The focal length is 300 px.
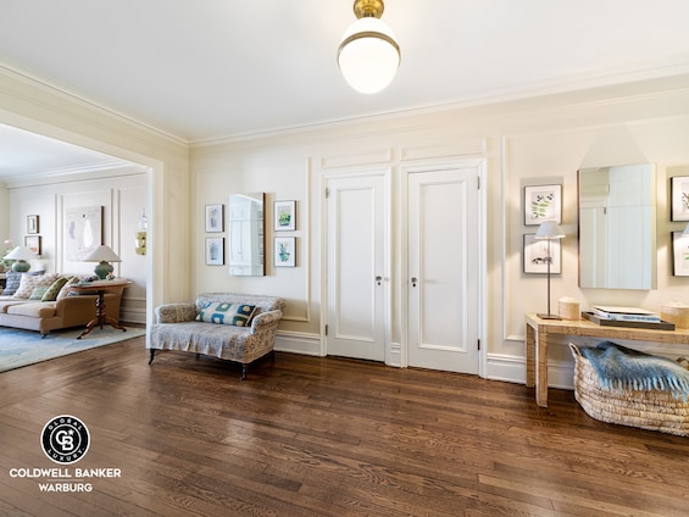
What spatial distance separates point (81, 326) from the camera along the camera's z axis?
5162 millimetres

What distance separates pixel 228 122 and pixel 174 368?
9.54 ft

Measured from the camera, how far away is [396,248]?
10.9ft

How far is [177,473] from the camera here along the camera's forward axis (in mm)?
1764

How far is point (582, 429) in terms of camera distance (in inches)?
81.0

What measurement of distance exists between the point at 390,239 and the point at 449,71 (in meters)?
1.67

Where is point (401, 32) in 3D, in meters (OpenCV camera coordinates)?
(0.43, -1.65, 2.16)

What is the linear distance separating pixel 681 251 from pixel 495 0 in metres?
2.48

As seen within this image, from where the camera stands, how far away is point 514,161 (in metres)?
2.88

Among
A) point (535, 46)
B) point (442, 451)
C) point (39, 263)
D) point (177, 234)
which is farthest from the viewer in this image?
point (39, 263)

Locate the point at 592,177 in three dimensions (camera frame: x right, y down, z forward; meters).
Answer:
(2.23, -0.73, 2.56)

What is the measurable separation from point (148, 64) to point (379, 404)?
3481 millimetres

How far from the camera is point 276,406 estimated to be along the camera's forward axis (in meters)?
2.50

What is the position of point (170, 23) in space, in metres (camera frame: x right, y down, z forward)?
(-1.21, -1.64, 2.17)

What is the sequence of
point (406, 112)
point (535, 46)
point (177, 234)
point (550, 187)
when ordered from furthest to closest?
point (177, 234)
point (406, 112)
point (550, 187)
point (535, 46)

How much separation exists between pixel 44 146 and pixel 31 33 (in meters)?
3.27

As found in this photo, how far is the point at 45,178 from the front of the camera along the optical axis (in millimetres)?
6292

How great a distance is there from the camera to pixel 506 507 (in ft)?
4.72

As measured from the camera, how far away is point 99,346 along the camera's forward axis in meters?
4.15

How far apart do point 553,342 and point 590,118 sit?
6.88ft

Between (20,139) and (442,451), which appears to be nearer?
(442,451)

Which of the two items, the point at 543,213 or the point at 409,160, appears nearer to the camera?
the point at 543,213

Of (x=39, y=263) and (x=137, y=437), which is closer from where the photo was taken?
(x=137, y=437)
